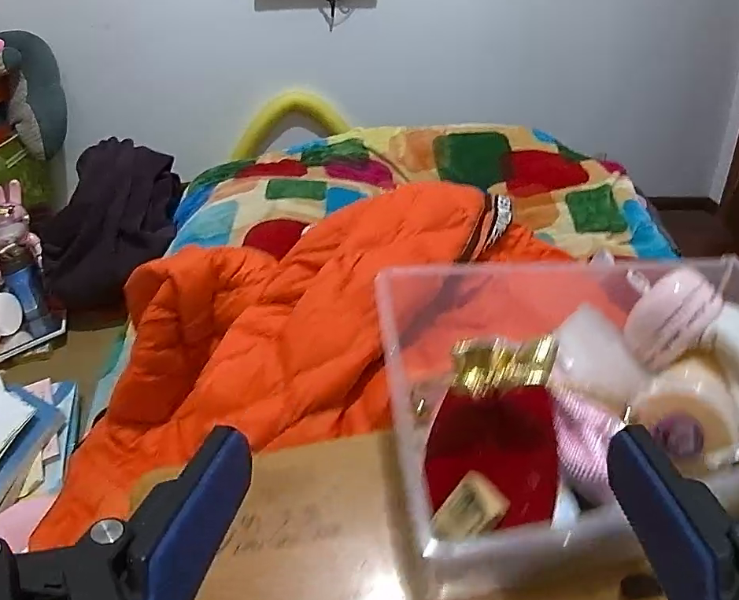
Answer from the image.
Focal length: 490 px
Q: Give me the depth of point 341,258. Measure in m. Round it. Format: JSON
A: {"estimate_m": 0.36}
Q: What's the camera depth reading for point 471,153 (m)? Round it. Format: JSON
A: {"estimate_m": 0.93}
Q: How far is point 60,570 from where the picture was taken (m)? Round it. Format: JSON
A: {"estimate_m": 0.06}
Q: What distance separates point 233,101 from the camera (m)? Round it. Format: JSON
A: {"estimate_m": 1.56}
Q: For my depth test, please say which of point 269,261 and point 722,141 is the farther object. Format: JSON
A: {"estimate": "point 722,141"}
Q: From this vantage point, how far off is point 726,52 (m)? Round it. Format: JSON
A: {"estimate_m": 1.64}
